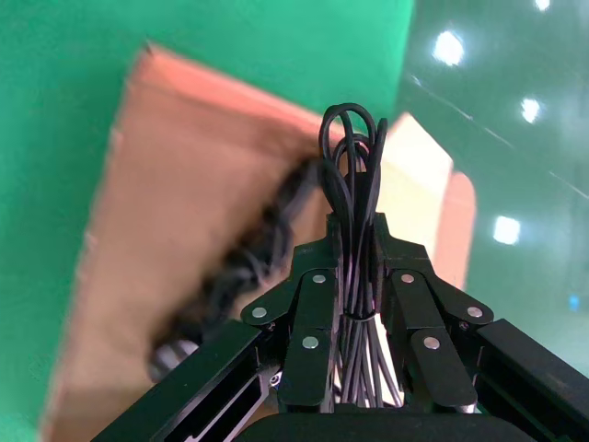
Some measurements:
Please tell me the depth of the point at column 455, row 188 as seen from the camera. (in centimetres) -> ~47.5 centimetres.
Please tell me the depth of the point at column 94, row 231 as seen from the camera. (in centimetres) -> ~28.2 centimetres.
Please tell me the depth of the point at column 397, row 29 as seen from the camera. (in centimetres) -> ~41.9 centimetres.
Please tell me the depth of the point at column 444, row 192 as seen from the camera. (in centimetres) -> ~46.3 centimetres.
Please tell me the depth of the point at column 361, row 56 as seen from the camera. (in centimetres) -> ~39.4 centimetres.
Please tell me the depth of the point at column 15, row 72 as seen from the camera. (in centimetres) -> ~25.8 centimetres.
